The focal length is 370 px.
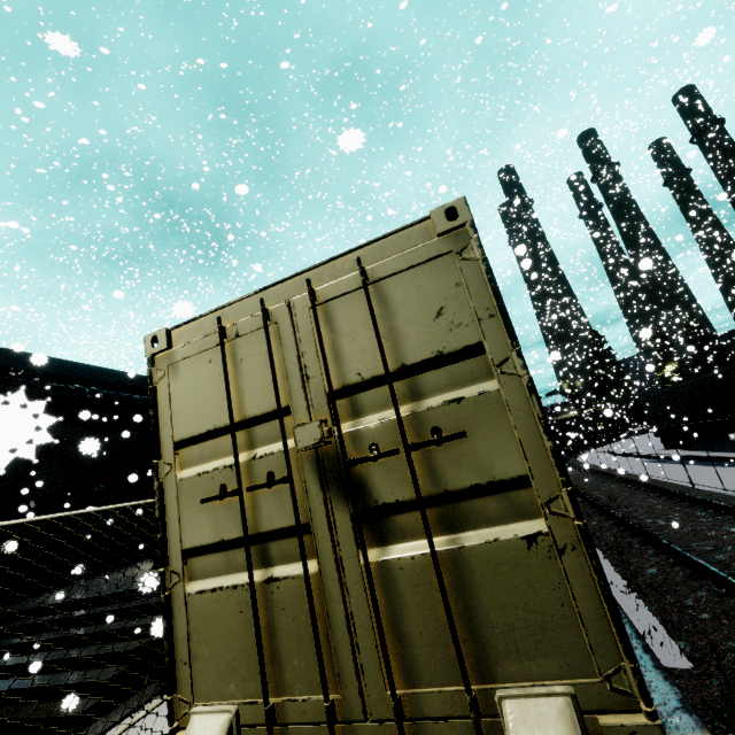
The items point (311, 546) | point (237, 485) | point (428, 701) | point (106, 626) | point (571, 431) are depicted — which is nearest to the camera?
point (428, 701)

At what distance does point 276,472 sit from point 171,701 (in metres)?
1.47

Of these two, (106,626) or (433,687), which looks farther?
(106,626)

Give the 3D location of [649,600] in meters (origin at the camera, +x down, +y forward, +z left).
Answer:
(3.66, 5.79, -4.44)

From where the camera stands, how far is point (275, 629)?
6.89 feet

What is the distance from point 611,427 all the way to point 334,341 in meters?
64.9

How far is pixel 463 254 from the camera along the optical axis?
2123 mm

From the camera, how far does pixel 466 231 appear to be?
2152 millimetres

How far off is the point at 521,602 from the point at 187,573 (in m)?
2.03

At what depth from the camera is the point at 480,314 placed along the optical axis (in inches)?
80.0

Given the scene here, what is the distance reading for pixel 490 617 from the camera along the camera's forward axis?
5.73 ft

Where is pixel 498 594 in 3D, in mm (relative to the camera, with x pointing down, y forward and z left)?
(1082, 1753, -627)

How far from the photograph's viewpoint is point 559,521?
1715 mm

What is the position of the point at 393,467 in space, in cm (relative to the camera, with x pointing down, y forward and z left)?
(56, 204, -14)

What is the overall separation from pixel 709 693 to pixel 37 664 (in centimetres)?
849

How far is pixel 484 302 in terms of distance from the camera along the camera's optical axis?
6.68ft

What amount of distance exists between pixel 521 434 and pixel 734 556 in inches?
308

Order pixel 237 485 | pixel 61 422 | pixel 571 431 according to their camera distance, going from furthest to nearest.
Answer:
pixel 571 431, pixel 61 422, pixel 237 485

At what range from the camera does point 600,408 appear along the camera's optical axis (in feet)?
212

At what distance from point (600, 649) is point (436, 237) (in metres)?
2.18

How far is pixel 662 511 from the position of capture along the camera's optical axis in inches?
402

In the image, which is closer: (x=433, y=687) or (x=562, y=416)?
(x=433, y=687)

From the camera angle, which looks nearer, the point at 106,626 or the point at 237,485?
the point at 237,485
